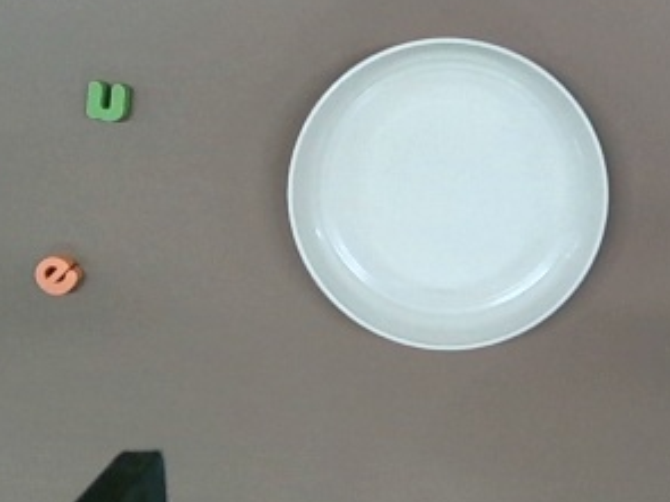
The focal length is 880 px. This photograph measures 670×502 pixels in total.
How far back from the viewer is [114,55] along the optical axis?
1.888 ft

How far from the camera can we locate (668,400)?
0.579 metres

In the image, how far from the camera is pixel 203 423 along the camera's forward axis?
0.639 metres

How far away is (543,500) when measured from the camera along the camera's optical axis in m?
0.615

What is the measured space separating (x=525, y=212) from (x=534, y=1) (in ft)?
0.440

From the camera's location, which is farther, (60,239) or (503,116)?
(60,239)

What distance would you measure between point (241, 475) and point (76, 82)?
287mm

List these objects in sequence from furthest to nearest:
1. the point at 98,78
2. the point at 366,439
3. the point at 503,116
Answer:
the point at 366,439 → the point at 98,78 → the point at 503,116

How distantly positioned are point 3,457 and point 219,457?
15.0 centimetres

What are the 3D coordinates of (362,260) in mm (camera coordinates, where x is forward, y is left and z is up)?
(579, -19, -5)

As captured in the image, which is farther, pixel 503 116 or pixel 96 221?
pixel 96 221

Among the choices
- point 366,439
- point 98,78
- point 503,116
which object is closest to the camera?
point 503,116

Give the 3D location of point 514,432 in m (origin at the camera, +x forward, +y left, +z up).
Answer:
(0.604, -0.123, -0.124)

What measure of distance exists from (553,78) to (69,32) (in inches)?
11.99

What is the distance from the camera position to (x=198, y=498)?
65.5cm

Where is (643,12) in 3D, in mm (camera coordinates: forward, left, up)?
(513, -190, 147)

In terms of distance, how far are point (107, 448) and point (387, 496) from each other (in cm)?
19.5

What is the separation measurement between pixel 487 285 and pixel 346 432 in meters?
0.144

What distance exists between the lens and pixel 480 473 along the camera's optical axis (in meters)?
0.616

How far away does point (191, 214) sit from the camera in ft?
1.961

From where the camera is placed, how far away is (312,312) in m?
0.603

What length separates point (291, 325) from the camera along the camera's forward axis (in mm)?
608

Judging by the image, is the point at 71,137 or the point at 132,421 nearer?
the point at 71,137
